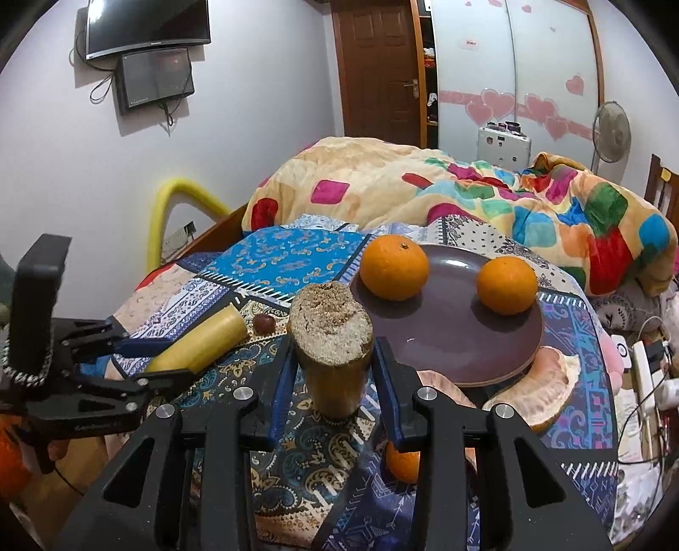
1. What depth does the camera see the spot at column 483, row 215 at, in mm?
The depth is 491 millimetres.
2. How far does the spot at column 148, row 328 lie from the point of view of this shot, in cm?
Roughly 25.8 centimetres.
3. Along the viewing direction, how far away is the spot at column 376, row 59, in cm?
Its depth is about 186.5 centimetres.
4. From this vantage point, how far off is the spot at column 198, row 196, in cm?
Maybe 121.3 centimetres.
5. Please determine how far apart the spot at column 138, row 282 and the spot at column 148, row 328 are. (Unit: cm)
About 103.3 centimetres.
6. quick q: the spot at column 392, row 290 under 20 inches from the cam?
Yes.
